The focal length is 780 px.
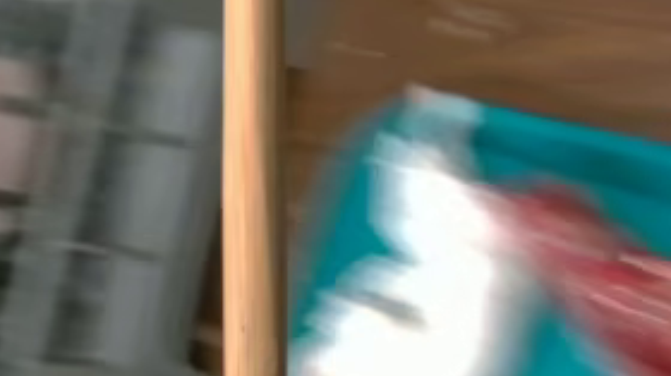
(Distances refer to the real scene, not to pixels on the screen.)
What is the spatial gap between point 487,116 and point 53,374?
20.3 cm

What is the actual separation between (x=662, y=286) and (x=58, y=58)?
41.6 centimetres

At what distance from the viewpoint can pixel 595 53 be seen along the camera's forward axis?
0.28m

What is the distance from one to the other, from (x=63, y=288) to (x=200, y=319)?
2.96 inches

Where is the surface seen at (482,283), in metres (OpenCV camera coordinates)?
(0.046, 0.031, 0.253)

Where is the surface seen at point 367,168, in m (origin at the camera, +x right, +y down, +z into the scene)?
(0.012, -0.008, 0.329)

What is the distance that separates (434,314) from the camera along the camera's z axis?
263mm

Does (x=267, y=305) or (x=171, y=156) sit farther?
(x=171, y=156)

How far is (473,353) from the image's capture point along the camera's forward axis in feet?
0.83

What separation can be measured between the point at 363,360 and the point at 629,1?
0.15m

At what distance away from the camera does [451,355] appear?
25.5 cm

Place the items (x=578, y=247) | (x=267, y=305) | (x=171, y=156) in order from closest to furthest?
(x=267, y=305)
(x=578, y=247)
(x=171, y=156)

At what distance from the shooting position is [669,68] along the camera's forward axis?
26.7cm

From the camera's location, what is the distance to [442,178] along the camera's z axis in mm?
274

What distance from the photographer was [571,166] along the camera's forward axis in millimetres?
272

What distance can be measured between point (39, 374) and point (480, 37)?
0.740 feet

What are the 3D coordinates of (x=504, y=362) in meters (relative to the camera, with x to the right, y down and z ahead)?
(0.058, 0.062, 0.278)

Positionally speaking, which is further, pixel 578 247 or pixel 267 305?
pixel 578 247

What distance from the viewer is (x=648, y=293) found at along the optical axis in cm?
23.4

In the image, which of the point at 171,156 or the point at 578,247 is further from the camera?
the point at 171,156

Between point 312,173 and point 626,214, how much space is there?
145 millimetres

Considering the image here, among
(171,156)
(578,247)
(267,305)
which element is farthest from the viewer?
(171,156)

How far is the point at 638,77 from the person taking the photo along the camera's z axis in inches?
10.77
